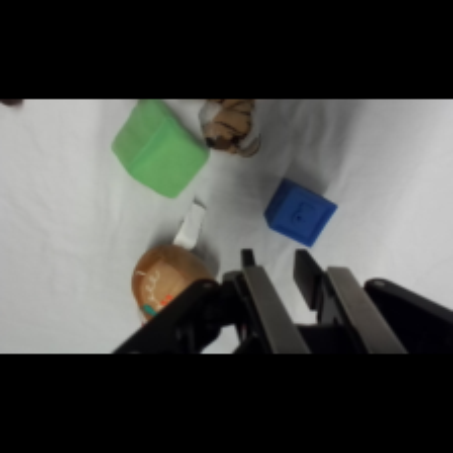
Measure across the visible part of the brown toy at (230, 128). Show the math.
Actual size ≈ 5.8 cm
Opposite edges: (199, 128), (255, 128)
Size in the image = 255 − 199 = 56 px
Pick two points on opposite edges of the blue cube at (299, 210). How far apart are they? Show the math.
Actual size ≈ 5.3 cm
Opposite edges: (287, 235), (310, 190)
Size in the image = √((310 − 287)² + (235 − 190)²) = 51 px
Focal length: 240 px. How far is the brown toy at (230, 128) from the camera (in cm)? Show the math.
Depth = focal length × actual size ÷ size in the image = 240 × 5.8 ÷ 56 = 24.9 cm
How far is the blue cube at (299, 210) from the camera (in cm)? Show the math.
Depth = focal length × actual size ÷ size in the image = 240 × 5.3 ÷ 51 = 24.9 cm
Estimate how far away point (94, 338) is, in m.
0.390
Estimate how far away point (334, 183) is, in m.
0.300
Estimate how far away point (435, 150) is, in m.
0.283
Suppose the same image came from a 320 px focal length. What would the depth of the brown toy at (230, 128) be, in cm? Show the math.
Depth = focal length × actual size ÷ size in the image = 320 × 5.8 ÷ 56 = 33.1 cm
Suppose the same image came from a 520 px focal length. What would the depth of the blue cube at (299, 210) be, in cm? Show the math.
Depth = focal length × actual size ÷ size in the image = 520 × 5.3 ÷ 51 = 54.0 cm
